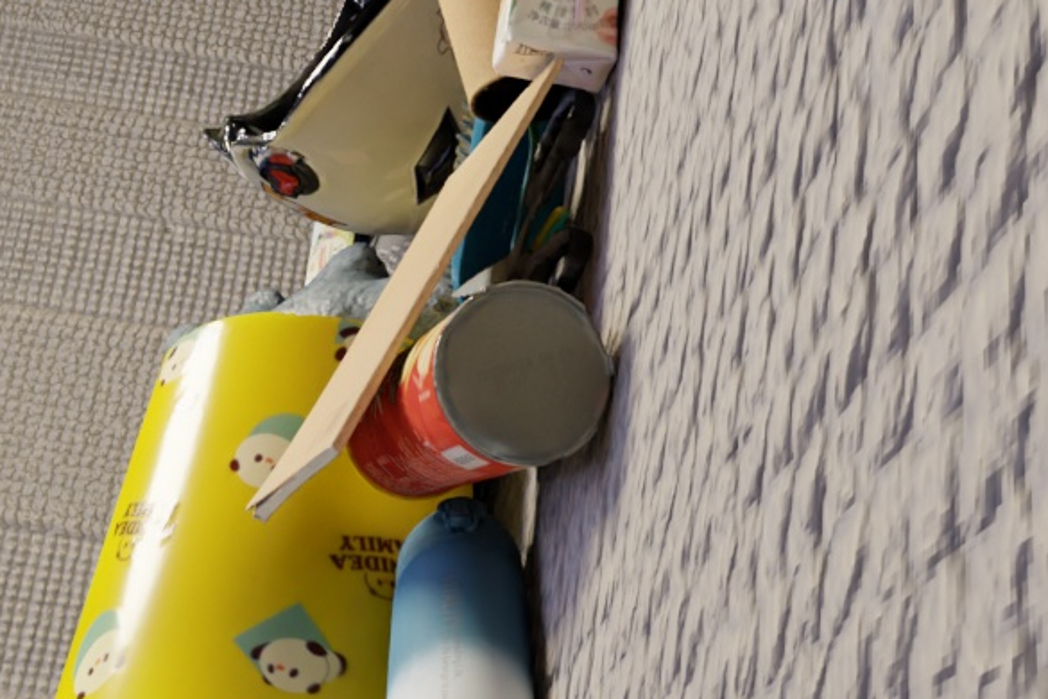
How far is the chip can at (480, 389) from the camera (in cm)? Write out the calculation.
Edge pixels: (353, 461), (598, 333)
True size across the view ~ 11.8 cm
Size in the image = sqrt((598 - 353)**2 + (461 - 333)**2) = 276 px
Focal length ~ 1640 px
Distance from the camera = focal length * true size / size in the image = 1640 * 11.8 / 276 = 70.1 cm
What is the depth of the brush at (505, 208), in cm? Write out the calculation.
Edge pixels: (564, 102), (455, 292)
True size across the view ~ 11.6 cm
Size in the image = sqrt((564 - 455)**2 + (292 - 102)**2) = 219 px
Distance from the camera = focal length * true size / size in the image = 1640 * 11.6 / 219 = 86.9 cm
